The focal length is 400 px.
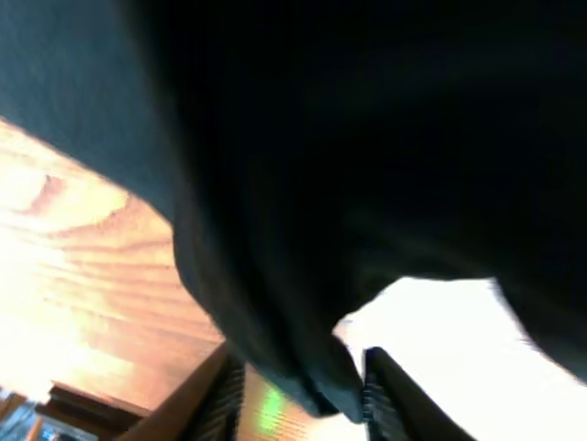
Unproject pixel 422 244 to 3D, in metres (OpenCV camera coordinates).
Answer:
(0.031, 0.006, 0.095)

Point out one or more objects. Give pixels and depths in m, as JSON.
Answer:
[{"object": "black shirt", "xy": [427, 147], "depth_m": 0.082}]

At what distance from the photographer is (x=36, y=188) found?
13.5 centimetres

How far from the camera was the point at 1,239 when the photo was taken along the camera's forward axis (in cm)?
16.7

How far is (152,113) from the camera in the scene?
95 mm

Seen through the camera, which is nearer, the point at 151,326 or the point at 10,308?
the point at 151,326

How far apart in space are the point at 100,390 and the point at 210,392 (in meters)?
0.234

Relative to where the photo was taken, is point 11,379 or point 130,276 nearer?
point 130,276

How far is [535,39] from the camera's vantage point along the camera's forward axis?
0.215 feet

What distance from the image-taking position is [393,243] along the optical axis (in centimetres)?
9.8

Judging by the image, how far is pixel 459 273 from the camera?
96 millimetres

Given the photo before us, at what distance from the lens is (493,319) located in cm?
10.2

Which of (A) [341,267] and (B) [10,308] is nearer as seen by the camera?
(A) [341,267]

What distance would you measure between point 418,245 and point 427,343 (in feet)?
0.130

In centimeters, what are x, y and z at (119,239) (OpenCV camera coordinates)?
(-6.0, 0.7, 13.8)

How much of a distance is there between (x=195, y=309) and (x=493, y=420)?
0.366ft

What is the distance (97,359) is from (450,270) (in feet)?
0.671

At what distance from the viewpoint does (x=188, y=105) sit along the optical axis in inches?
3.57
